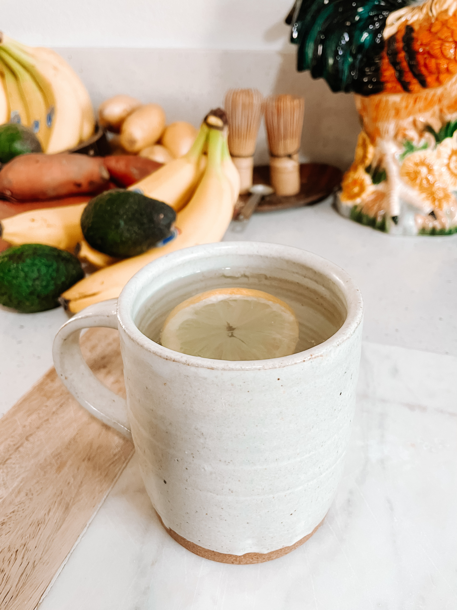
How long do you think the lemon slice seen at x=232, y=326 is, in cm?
About 6.1 cm, I think.
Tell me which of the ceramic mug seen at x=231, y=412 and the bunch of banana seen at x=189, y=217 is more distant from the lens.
I'd go with the bunch of banana.
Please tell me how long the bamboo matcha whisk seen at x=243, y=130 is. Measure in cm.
around 9.6 cm
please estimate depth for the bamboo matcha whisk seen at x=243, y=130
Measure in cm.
The bamboo matcha whisk seen at x=243, y=130 sits about 57.4 cm away.
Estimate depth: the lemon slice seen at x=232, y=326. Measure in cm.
Somewhere near 27.9 cm.
